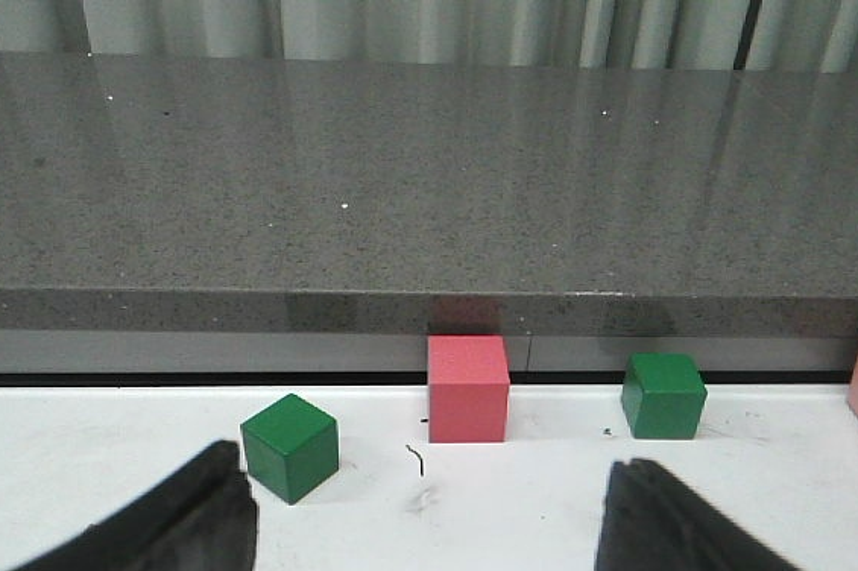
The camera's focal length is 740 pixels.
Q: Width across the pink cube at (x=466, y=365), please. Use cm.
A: 5.8 cm
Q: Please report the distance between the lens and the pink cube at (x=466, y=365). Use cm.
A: 55.8 cm
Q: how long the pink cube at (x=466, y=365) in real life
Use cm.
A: 8.1 cm
